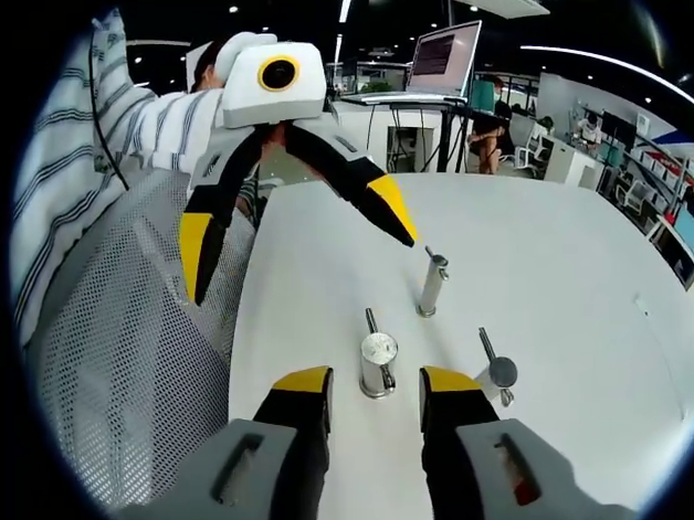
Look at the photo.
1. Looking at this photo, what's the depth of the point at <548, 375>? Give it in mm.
131
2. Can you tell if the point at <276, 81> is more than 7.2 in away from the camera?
no
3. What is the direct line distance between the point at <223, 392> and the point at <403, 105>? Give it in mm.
703
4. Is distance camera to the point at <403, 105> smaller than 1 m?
yes
